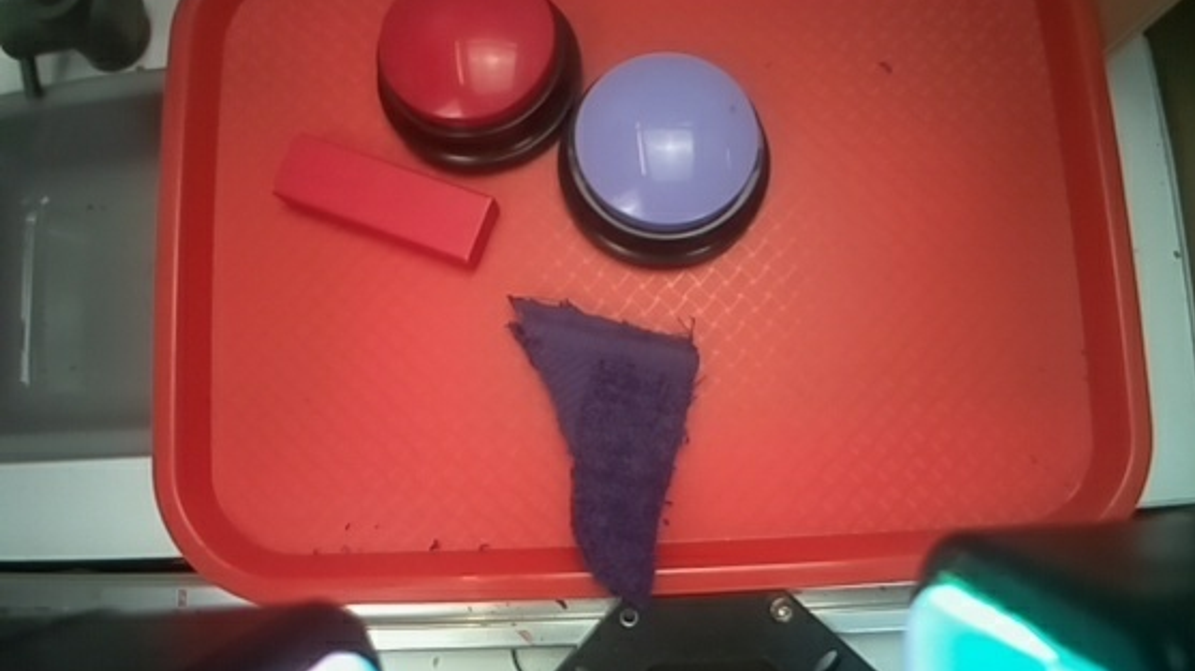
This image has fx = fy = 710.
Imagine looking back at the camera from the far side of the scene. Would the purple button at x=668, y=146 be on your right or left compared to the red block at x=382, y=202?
left
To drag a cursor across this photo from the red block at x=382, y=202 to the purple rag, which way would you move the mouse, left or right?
right
